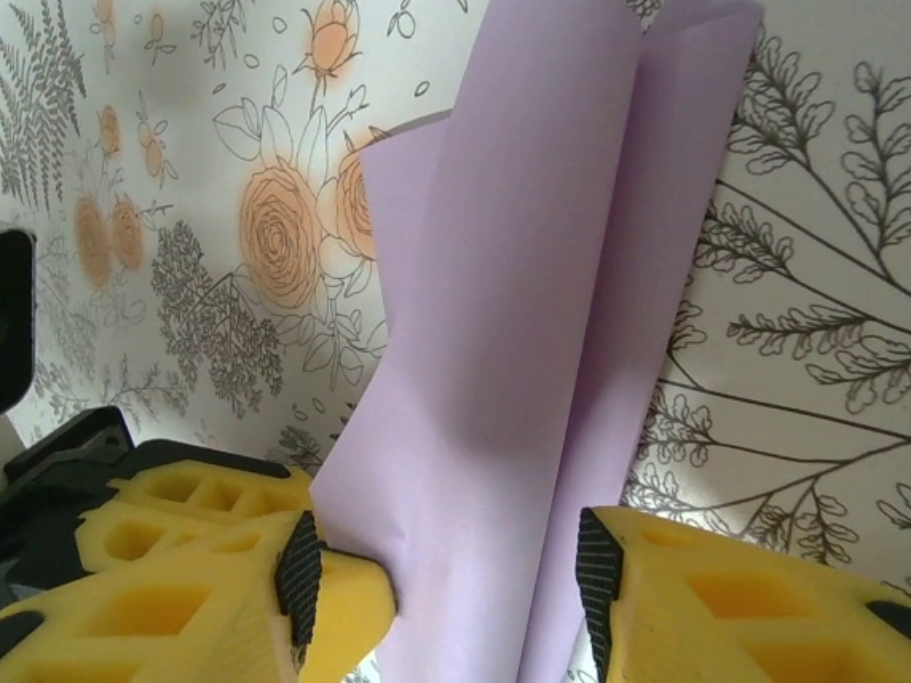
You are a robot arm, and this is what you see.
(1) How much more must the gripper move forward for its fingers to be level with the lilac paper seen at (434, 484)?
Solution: 21 mm
